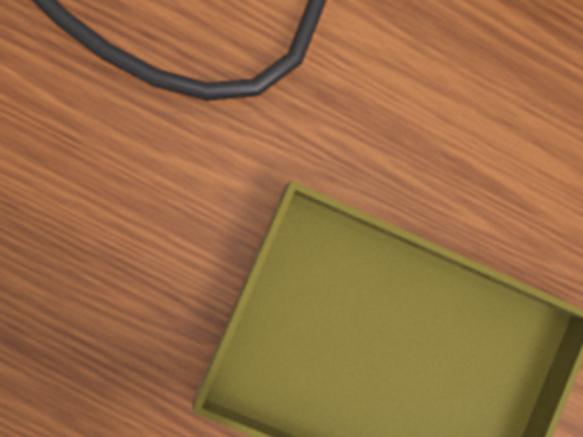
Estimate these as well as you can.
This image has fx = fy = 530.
<question>Quick check: how far is the surface at x=107, y=409 from the tray at x=394, y=362, in mm?</question>
<answer>94 mm</answer>
<question>How far would I have to move to get from the surface at x=132, y=337 to the surface at x=330, y=418 in a straight line, in mm?</question>
<answer>69 mm</answer>
<question>Where along the depth axis is the surface at x=411, y=8, counting from the camera, in mm?</question>
<answer>183 mm</answer>
<question>Let me know the depth of the tray at x=394, y=362. Give it in mm.</question>
<answer>175 mm</answer>
<question>please estimate depth for the surface at x=29, y=321
Give it in mm.</question>
<answer>161 mm</answer>
<question>In this photo, does the surface at x=330, y=418 lie less than 70 mm from the point the shot was taken from?</question>
<answer>Nope</answer>
<question>Please report the distance between the lens and the surface at x=107, y=409. Give it in mm.</question>
<answer>163 mm</answer>
<question>distance from camera to the surface at x=132, y=337, in mm?</question>
<answer>165 mm</answer>
